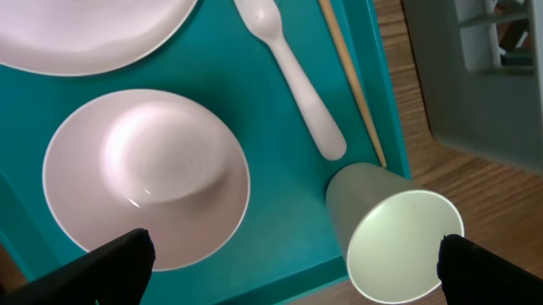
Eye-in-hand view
Operator: Give the distance from the end effector fingertips to the white plate at [87, 21].
Robot: Around 201 millimeters, I'd say.
Operator: What is the separation between the fingertips and the fork handle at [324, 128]?
Robot: Roughly 146 millimeters.
